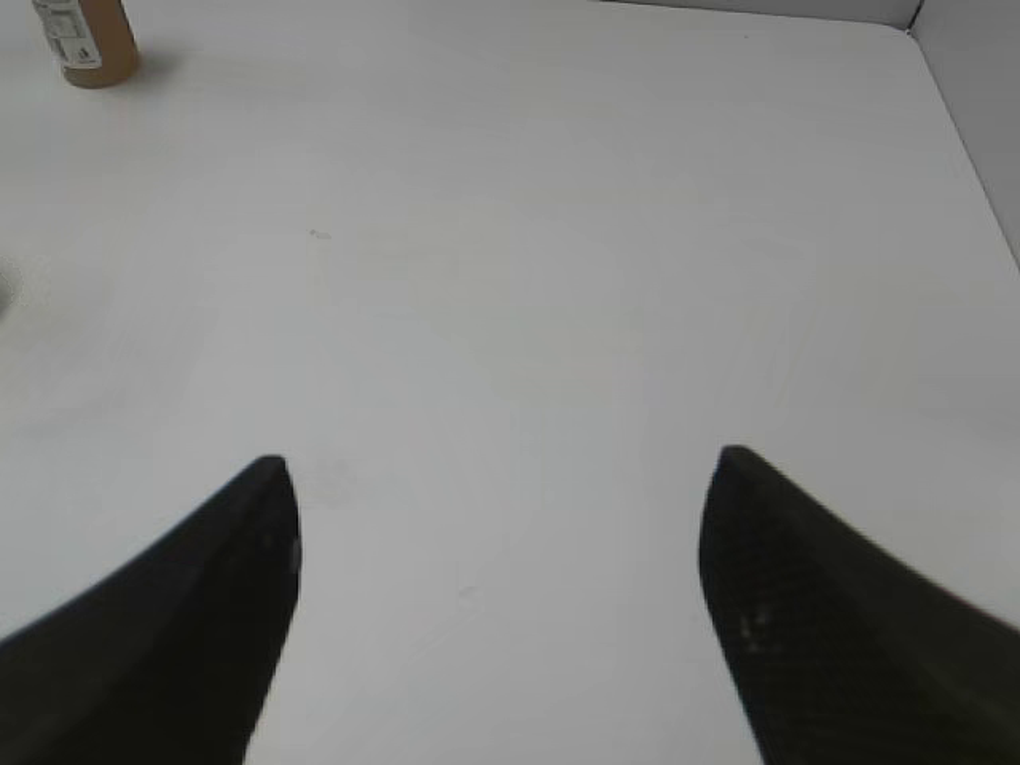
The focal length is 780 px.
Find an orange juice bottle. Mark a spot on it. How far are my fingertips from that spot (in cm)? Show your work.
Where the fingertips would meet: pixel (505, 517), depth ≈ 12.1 cm
Orange juice bottle: pixel (85, 39), depth ≈ 49.4 cm
Forward = object depth − fingertip depth = 49.4 − 12.1 = 37.3 cm
Right of the fingertips ≈ -26.7 cm
Down from the fingertips ≈ -22.3 cm
Straight-line distance = √(forward² + right² + down²) = √(37.3² + (-26.7)² + (-22.3)²) = 51.0 cm
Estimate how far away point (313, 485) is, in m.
0.351
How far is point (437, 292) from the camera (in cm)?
42.5
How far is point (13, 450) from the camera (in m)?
0.356
